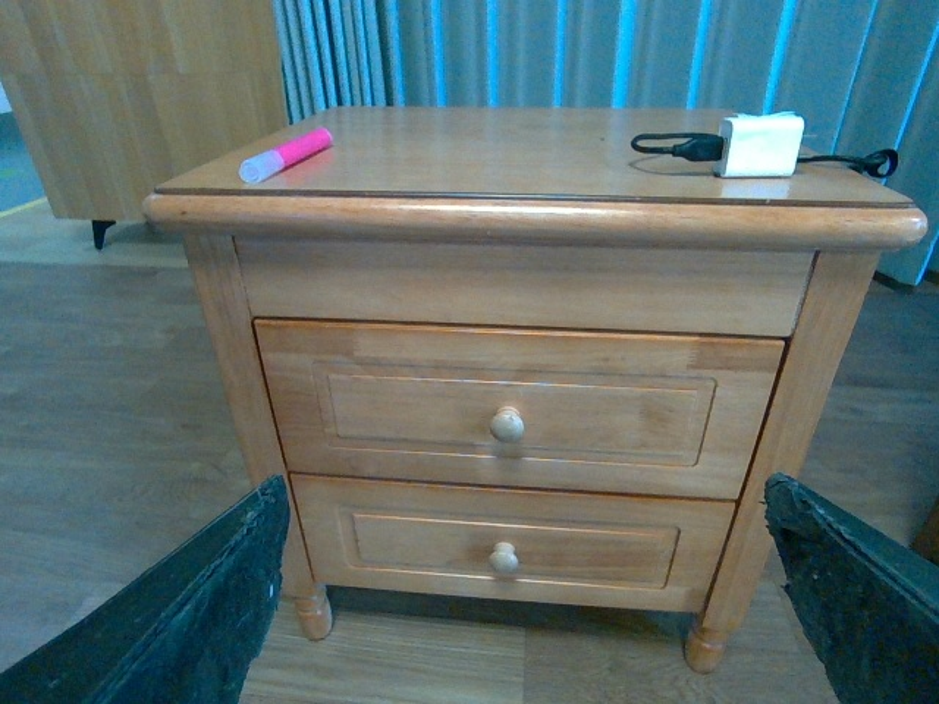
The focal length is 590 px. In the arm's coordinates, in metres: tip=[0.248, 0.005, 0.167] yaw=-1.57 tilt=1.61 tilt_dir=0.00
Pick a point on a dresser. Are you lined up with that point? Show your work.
Dresser: at (499, 220)
Spot straight below the gripper: below the image
Gap right in the image ≈ 0.008 m
Gap up in the image ≈ 0.267 m
Image right, in the arm's axes = (cos(yaw), sin(yaw)) = (cos(-1.57), sin(-1.57)) = (0.001, -1.000)
Image up, in the arm's axes = (-sin(yaw), cos(yaw)) = (1.000, 0.001)
Move = gap right · image right + gap up · image up = 0.008 · (0.001, -1.000) + 0.267 · (1.000, 0.001) = (0.267, -0.008) m
New position = tip + move = (0.248, 0.005) + (0.267, -0.008) = (0.515, -0.003) m
Distance to move = √(0.267² + (-0.008)²) = 0.267 m
Lined up (within 0.02 m)? 0.267 ≥ 0.02, so no
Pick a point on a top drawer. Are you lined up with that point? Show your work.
Top drawer: at (521, 404)
Spot straight below the gripper: below the image
Gap right in the image ≈ 0.024 m
Gap up in the image ≈ 0.289 m
Image right, in the arm's axes = (cos(yaw), sin(yaw)) = (cos(-1.57), sin(-1.57)) = (0.001, -1.000)
Image up, in the arm's axes = (-sin(yaw), cos(yaw)) = (1.000, 0.001)
Move = gap right · image right + gap up · image up = 0.024 · (0.001, -1.000) + 0.289 · (1.000, 0.001) = (0.289, -0.024) m
New position = tip + move = (0.248, 0.005) + (0.289, -0.024) = (0.537, -0.019) m
Distance to move = √(0.289² + (-0.024)²) = 0.290 m
Lined up (within 0.02 m)? 0.290 ≥ 0.02, so no
